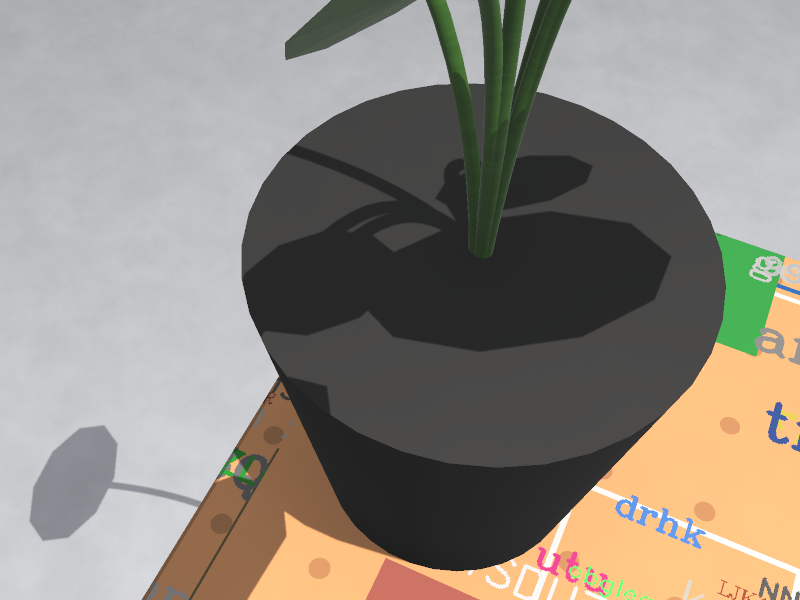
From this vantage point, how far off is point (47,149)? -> 1.35 m
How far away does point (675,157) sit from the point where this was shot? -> 1.37 m
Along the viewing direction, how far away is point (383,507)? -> 0.30 m
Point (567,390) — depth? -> 0.25 m
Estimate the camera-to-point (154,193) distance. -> 1.31 m
